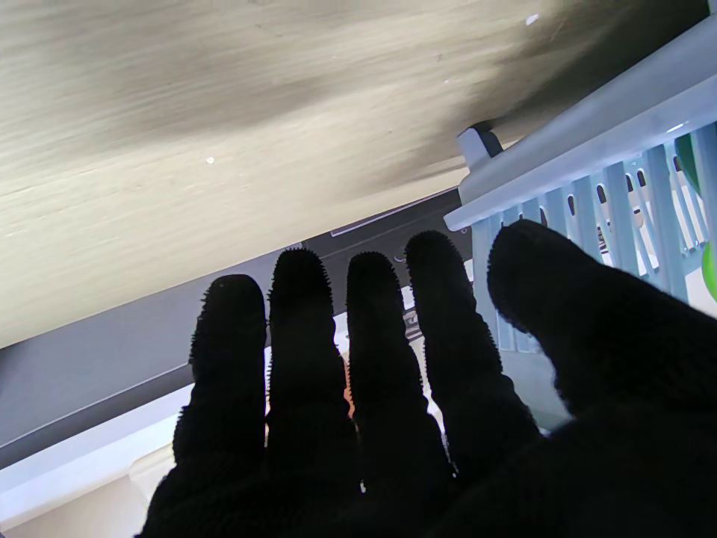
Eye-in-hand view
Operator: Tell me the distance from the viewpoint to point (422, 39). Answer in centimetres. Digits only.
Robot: 15.6
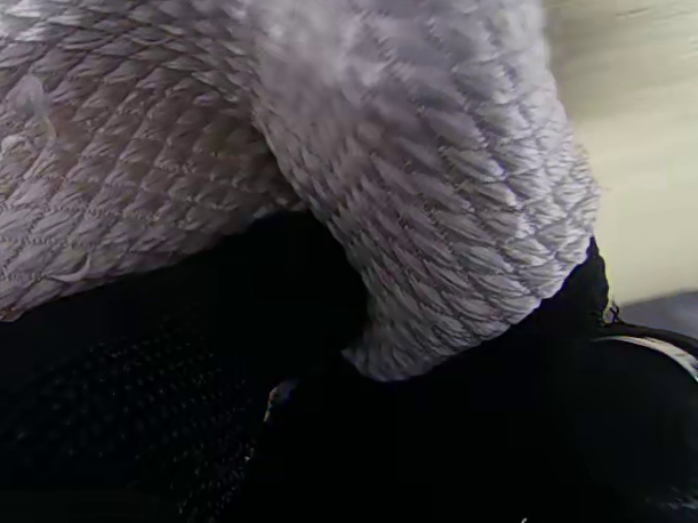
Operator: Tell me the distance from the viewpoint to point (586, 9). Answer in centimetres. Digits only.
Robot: 10.2
